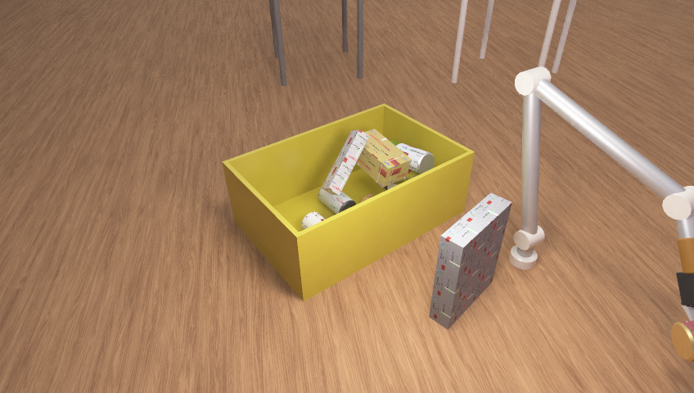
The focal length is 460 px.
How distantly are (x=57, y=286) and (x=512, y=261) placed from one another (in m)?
1.225

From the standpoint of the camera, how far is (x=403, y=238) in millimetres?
1329

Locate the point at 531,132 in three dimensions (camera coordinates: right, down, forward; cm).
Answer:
(43.5, -15.1, 109.5)

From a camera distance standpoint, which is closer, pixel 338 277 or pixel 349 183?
pixel 338 277

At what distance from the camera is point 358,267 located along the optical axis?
1.263m

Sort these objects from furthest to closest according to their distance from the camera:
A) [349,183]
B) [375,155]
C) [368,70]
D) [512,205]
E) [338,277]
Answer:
[368,70] > [349,183] > [512,205] > [375,155] > [338,277]

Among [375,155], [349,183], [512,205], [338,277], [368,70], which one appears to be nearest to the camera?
[338,277]

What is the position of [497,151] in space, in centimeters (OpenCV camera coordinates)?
(56.7, -17.1, 175.5)

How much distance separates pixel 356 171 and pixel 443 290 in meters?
0.695

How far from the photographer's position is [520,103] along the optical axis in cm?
207.2

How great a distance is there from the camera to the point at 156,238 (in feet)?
4.547

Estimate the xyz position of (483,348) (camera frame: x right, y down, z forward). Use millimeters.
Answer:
(314, 349, 1070)

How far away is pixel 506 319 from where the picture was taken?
1.133 metres

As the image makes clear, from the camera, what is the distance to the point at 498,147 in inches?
69.83

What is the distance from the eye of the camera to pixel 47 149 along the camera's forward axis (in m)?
1.808

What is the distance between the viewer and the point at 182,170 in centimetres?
167.6

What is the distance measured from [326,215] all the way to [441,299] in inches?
19.98

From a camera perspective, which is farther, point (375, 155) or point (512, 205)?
point (512, 205)

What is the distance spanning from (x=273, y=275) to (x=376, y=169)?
16.15 inches

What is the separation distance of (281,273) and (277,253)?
2.51 inches

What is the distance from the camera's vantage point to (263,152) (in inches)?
53.86

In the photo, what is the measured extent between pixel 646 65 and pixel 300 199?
2.037 metres
